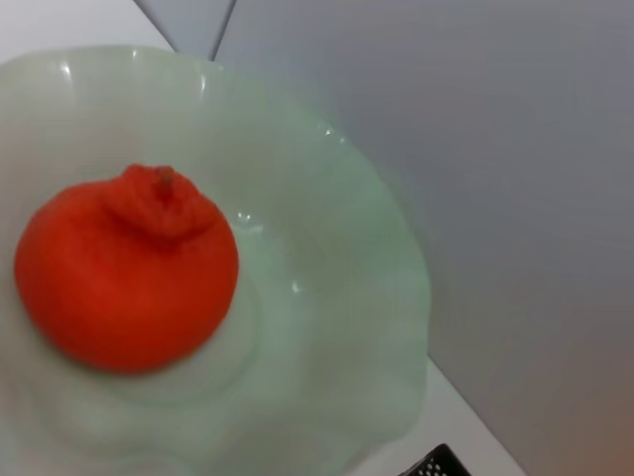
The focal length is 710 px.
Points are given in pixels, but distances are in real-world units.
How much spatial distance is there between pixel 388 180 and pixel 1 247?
0.564 ft

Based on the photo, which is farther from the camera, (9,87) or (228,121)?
(228,121)

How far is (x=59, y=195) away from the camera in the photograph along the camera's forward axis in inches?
11.13

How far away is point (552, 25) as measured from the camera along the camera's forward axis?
0.259 m

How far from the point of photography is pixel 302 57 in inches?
14.08

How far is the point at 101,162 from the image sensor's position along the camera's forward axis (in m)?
0.330

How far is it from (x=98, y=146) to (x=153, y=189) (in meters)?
0.074

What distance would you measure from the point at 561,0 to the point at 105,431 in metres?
0.234

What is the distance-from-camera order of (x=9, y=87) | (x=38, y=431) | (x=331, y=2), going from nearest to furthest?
(x=38, y=431), (x=9, y=87), (x=331, y=2)

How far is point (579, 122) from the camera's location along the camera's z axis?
26.4 centimetres

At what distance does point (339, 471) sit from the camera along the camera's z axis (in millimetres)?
255

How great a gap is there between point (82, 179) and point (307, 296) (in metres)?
0.117

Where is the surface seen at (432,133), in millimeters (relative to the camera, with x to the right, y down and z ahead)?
(51, -46, 315)

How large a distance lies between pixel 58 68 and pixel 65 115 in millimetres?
20

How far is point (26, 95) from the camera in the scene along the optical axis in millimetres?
302

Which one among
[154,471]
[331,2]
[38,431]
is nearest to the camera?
[154,471]

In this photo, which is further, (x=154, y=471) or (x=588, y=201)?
(x=588, y=201)

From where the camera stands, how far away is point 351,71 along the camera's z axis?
1.106ft

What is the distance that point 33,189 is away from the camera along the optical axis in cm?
30.8

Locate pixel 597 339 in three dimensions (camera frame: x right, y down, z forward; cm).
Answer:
(11.6, 4.2, 29.1)

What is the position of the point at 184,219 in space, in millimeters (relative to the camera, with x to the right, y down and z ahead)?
(-50, -7, 273)

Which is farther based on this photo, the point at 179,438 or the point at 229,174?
the point at 229,174

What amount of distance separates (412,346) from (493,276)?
0.051m
